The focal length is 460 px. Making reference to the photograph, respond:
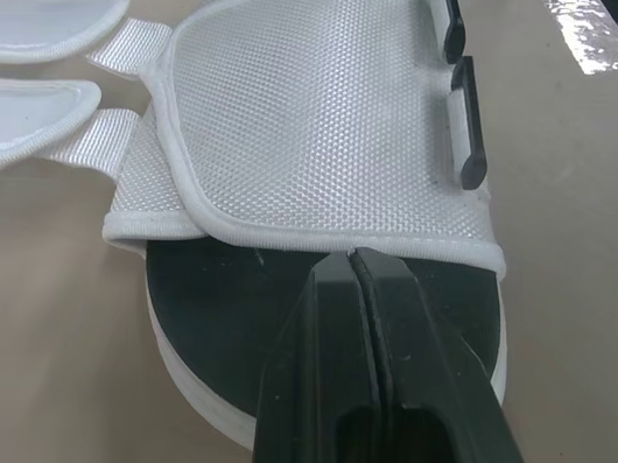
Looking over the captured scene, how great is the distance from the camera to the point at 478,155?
11.1 cm

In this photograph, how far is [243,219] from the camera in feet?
0.38

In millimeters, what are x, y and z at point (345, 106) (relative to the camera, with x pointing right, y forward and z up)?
(10, 130, 35)

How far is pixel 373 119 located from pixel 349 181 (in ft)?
0.07

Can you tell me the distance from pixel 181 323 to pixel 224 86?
70mm

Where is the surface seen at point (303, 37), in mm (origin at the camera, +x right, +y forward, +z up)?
(-2, 142, 59)

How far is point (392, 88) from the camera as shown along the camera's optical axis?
5.27 inches

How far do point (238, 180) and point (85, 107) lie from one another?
0.06 meters

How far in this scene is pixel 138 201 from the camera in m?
0.12

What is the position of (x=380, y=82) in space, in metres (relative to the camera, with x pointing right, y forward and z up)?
(0.021, 0.134, 0.043)

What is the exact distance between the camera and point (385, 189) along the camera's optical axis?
4.60 inches

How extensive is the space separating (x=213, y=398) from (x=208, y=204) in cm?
4.8

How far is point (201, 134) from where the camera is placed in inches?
5.18

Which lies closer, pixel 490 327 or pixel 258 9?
pixel 490 327

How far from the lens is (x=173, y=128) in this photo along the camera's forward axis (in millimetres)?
133

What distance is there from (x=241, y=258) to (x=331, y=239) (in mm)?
25

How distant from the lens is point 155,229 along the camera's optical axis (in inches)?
4.66

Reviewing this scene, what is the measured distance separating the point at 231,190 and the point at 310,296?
0.194 feet

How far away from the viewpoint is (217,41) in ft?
0.48
